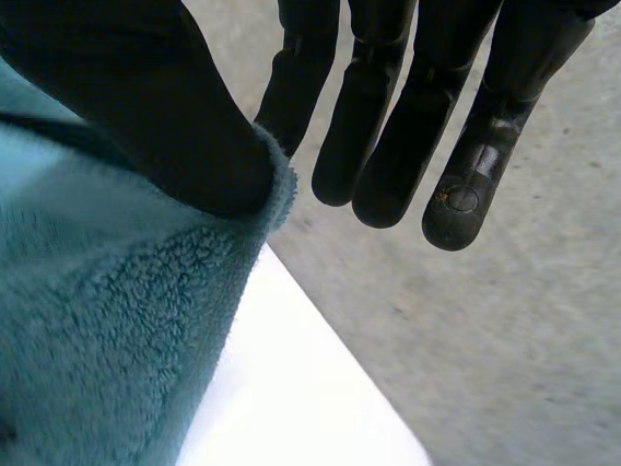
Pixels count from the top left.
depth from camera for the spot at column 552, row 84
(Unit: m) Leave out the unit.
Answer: 0.558
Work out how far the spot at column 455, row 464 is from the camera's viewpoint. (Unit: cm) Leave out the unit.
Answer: 68.0
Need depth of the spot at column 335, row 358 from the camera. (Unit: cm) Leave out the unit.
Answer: 65.0
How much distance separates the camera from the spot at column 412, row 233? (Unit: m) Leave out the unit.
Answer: 0.648
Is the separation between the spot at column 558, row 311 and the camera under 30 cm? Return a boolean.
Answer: false
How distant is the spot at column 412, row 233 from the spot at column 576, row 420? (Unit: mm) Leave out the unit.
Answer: 360
